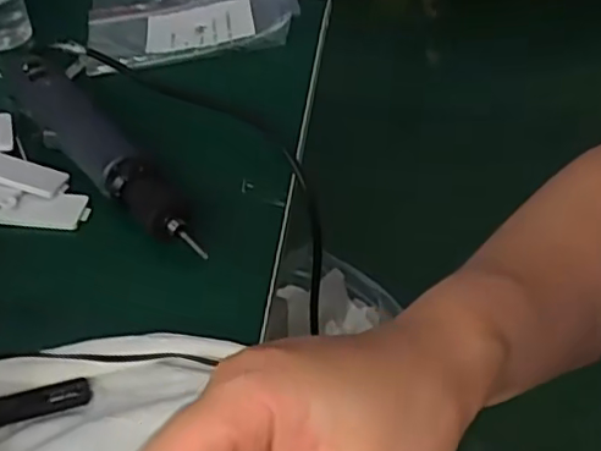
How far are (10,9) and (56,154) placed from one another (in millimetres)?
239

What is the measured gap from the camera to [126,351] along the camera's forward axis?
0.382 m

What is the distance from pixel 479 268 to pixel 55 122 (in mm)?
342

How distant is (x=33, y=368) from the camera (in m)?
0.376

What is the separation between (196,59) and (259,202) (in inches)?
8.07

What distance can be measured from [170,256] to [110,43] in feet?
0.934

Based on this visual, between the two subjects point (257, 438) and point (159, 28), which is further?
point (159, 28)

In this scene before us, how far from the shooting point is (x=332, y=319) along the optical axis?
882 millimetres

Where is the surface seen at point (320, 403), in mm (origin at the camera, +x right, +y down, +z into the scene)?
(6, 53, 208)

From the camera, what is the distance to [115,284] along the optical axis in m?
0.445

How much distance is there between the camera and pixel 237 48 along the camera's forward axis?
2.070 feet

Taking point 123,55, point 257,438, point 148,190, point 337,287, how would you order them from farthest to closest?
point 337,287, point 123,55, point 148,190, point 257,438

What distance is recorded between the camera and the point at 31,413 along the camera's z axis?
14.36 inches

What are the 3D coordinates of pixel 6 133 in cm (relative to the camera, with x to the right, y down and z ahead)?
(-22.4, -7.0, 53.4)

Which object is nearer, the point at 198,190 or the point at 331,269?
the point at 198,190

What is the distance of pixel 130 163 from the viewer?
467mm

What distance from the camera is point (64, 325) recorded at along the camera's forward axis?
17.16 inches

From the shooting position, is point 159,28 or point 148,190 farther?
point 159,28

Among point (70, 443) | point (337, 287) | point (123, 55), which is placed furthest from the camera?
point (337, 287)

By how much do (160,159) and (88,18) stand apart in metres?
0.276

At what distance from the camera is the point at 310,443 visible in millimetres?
207

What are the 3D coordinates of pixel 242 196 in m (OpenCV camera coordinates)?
(-0.041, -0.021, 0.495)

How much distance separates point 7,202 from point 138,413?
20.3 cm
